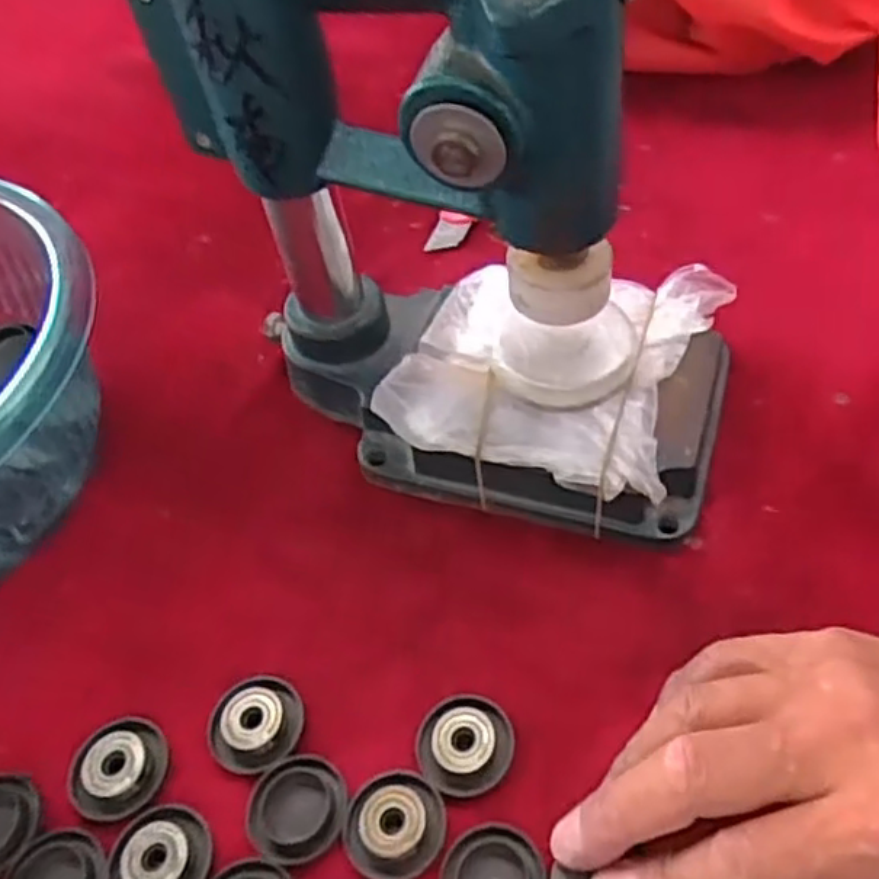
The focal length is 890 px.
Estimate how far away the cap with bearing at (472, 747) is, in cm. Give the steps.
Edge pixels: (465, 695), (465, 799)
Actual size ≈ 3.6 cm
Size in pixels = 799 - 695 = 104 px
Depth = focal length × actual size / size in pixels = 890 × 3.6 / 104 = 30.8 cm
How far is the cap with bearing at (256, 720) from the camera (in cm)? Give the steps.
Edge pixels: (255, 677), (255, 775)
Actual size ≈ 3.5 cm
Size in pixels = 775 - 677 = 98 px
Depth = focal length × actual size / size in pixels = 890 × 3.5 / 98 = 31.8 cm
